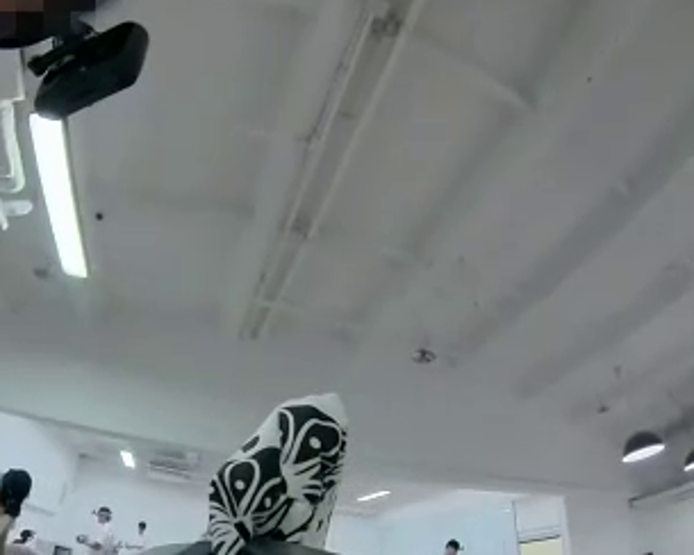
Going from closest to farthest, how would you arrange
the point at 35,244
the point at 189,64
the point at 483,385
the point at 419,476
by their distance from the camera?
the point at 189,64 < the point at 35,244 < the point at 419,476 < the point at 483,385

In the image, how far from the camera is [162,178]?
7.293 ft

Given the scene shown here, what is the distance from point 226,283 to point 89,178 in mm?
1449

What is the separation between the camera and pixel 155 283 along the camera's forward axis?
112.42 inches

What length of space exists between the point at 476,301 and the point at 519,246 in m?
0.727

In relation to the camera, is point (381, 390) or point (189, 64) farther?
point (381, 390)

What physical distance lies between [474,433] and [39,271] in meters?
4.899

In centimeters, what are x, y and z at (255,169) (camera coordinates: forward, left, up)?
(233.2, 58.2, 75.4)

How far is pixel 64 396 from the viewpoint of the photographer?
217.6 centimetres

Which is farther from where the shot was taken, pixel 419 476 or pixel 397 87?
pixel 419 476

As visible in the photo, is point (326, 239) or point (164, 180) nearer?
point (164, 180)

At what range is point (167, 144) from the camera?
2.073 m

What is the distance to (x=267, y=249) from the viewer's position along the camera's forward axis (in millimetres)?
2714

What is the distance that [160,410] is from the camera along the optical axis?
2.548 meters

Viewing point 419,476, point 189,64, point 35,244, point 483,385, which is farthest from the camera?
point 483,385

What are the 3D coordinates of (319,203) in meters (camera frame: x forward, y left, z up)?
(2.561, 0.183, 0.534)

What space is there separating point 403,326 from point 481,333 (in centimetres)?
94.1

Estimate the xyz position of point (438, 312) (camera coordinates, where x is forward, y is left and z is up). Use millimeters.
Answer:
(3747, -958, -346)

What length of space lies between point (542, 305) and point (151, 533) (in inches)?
237.93

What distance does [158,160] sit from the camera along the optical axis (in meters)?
2.123

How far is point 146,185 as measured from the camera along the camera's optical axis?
87.45 inches

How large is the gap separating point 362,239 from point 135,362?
2356mm

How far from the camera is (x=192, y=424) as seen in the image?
261.4 cm
